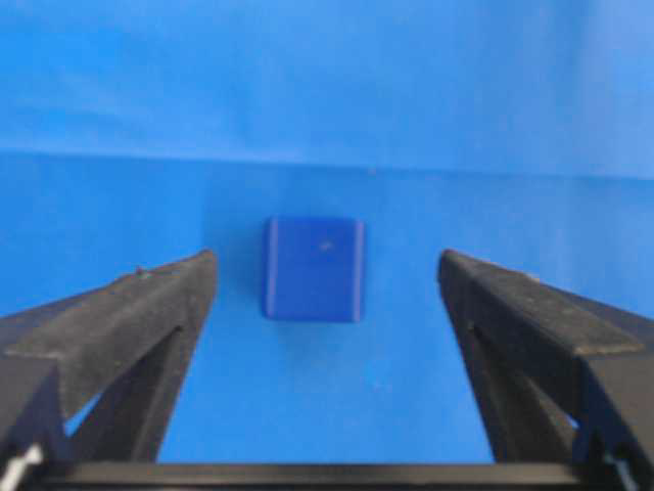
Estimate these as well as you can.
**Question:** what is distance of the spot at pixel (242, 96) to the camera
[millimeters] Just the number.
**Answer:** 299

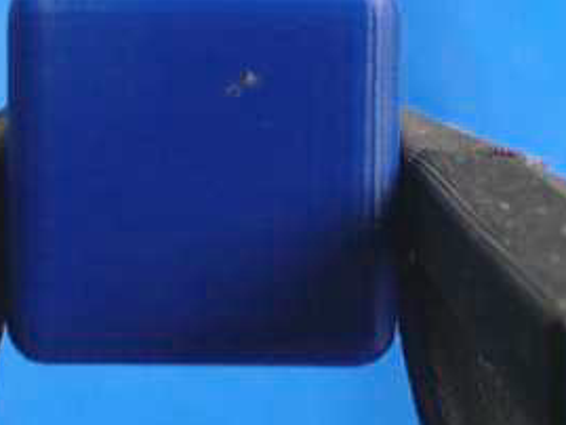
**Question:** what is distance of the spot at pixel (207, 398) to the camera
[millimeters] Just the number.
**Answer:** 471

